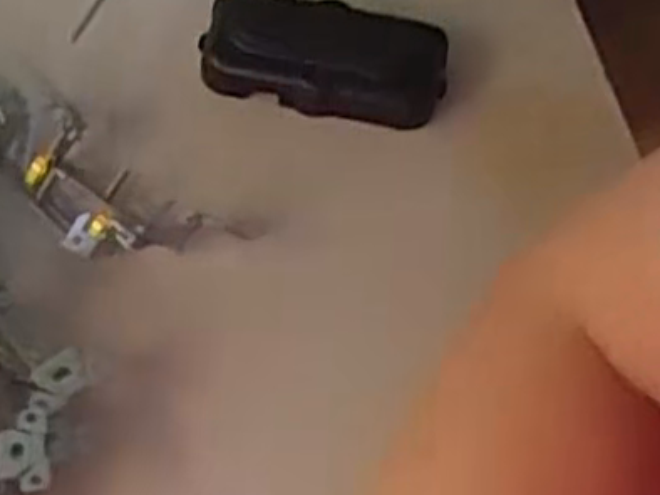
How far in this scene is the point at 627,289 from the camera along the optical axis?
0.379 meters

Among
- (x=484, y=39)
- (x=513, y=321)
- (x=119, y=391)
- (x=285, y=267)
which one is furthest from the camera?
(x=484, y=39)

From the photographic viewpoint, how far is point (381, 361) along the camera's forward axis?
454 mm

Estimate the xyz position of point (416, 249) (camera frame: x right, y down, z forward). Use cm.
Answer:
(3.7, 0.1, 47.9)

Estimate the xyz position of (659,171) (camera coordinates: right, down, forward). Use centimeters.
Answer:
(11.1, -2.5, 38.5)

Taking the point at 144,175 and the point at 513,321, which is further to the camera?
the point at 144,175

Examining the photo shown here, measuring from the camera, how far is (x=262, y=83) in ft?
1.633

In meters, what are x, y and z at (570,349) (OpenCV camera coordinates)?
(0.079, 0.034, 0.373)

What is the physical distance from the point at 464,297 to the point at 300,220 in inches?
3.03

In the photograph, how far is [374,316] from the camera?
46.5cm

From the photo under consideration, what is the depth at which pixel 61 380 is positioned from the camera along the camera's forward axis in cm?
41.7

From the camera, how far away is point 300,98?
0.499 meters

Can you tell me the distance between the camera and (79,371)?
0.420 metres

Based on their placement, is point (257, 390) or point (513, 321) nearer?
point (513, 321)

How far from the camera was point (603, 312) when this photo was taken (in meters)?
0.379

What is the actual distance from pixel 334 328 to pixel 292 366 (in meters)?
0.026

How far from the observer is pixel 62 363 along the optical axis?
16.53 inches

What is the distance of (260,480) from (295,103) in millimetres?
172

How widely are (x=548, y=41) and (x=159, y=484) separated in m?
0.270

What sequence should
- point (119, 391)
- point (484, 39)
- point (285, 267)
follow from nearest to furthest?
point (119, 391) < point (285, 267) < point (484, 39)

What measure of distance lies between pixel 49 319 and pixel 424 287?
0.507 feet

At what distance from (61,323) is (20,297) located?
0.81 inches

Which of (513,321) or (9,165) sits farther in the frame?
(9,165)
